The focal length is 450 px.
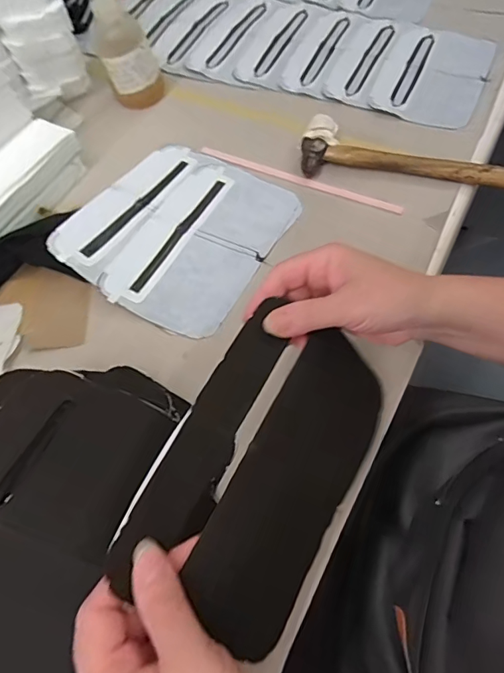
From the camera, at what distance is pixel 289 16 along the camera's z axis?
0.63 m

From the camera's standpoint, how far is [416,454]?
0.53m

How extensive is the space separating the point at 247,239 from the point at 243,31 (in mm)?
377

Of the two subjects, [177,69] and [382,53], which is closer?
[382,53]

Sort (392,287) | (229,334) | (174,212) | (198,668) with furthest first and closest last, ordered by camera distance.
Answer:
(174,212)
(229,334)
(392,287)
(198,668)

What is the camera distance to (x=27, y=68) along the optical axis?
22.06 inches

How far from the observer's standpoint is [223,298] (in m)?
0.44

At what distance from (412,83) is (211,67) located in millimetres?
272

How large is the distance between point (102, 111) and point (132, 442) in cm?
46.3

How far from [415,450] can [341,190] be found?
1.035ft

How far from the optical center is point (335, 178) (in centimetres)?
48.2

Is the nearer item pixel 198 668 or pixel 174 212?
pixel 198 668

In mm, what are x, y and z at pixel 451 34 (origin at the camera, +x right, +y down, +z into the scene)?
(270, -410, 544)

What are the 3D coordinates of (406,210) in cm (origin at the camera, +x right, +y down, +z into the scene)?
(16.2, -13.3, 44.2)

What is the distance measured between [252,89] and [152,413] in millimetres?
441

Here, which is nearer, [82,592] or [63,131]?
[82,592]

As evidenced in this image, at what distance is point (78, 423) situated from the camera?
347mm

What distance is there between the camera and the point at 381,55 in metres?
0.55

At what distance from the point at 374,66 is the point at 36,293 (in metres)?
0.48

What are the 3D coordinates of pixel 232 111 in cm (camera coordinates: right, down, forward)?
(-2.2, -28.4, 55.7)

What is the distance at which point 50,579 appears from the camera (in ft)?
0.98

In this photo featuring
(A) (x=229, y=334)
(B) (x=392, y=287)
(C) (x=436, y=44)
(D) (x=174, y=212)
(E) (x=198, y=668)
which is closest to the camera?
(E) (x=198, y=668)

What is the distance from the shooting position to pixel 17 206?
499mm
